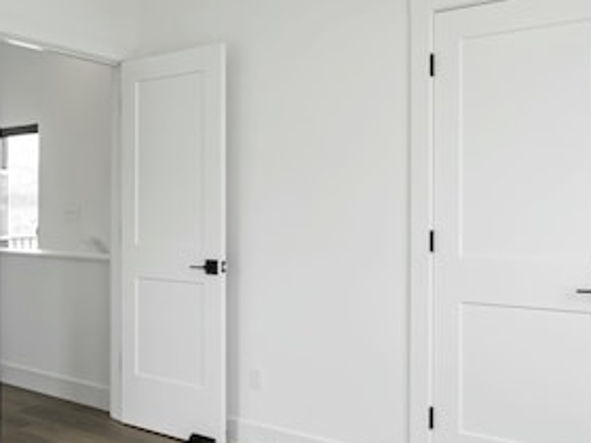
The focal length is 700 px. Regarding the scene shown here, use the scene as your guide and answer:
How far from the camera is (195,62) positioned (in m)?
3.72

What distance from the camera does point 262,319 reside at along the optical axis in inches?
144

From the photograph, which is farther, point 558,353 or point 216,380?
point 216,380

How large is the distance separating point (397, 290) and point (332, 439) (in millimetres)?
817

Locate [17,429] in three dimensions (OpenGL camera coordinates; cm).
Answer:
(-158, -118, -407)

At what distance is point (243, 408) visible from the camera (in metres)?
3.73

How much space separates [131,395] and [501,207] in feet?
7.91

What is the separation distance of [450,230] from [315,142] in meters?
0.83

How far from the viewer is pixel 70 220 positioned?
16.4 feet

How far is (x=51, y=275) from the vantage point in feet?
16.2

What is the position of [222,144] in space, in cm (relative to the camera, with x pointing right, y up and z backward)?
(-37, 40, -362)

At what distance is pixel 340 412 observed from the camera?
3.35 meters

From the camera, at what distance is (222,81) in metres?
3.62

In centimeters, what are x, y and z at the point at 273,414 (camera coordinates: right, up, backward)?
(-11, -98, -361)

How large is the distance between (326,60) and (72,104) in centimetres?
233

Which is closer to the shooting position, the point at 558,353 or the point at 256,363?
the point at 558,353

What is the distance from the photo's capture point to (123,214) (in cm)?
412

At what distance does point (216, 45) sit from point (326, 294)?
141 centimetres

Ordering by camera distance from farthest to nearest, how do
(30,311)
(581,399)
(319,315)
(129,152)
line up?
1. (30,311)
2. (129,152)
3. (319,315)
4. (581,399)

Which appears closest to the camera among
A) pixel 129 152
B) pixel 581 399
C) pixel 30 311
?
pixel 581 399

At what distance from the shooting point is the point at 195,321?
3.78m

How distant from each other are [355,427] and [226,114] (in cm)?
172

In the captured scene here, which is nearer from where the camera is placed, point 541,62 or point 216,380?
point 541,62
